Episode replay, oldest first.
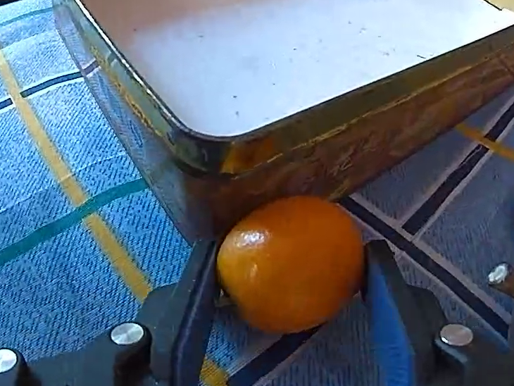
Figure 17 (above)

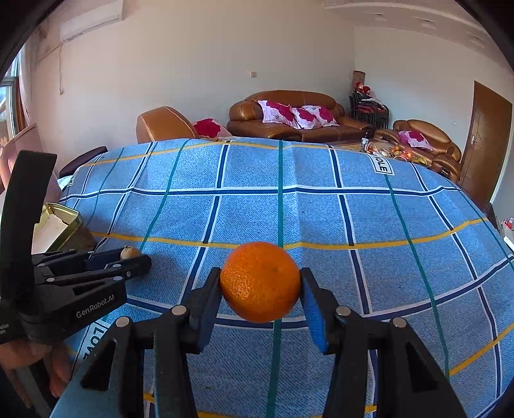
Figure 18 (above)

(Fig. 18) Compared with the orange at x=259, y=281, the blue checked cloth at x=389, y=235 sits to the right in the photo.
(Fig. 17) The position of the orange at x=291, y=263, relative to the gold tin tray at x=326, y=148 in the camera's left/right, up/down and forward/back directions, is 0.4 inches left, 1.1 inches down and 1.0 inches back.
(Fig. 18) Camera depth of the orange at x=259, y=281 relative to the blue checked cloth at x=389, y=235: closer.
